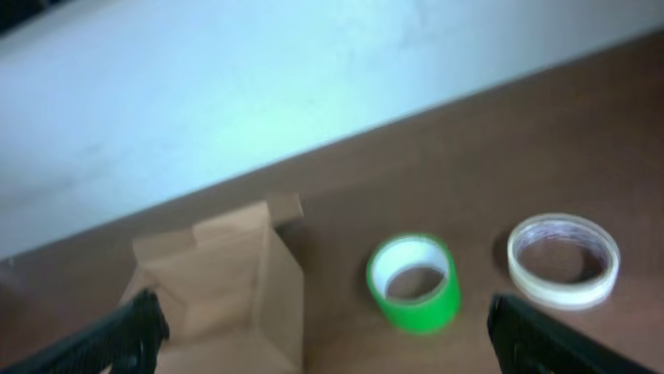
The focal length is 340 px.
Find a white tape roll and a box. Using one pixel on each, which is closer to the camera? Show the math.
White tape roll: pixel (558, 226), depth ≈ 35.4 cm
Box: pixel (220, 269), depth ≈ 44.3 cm
Depths: 35.4 < 44.3
Closer: white tape roll
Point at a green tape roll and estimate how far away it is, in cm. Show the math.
Location: (422, 315)
Opposite edges: (398, 236), (430, 332)
Size in the image = √((430 − 398)² + (332 − 236)²) = 101 px
Real size ≈ 10.2 cm
Depth = focal length × real size / size in the image = 340 × 10.2 / 101 = 34.3 cm
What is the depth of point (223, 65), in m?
0.590
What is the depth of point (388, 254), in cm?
37.7
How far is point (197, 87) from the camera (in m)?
0.613
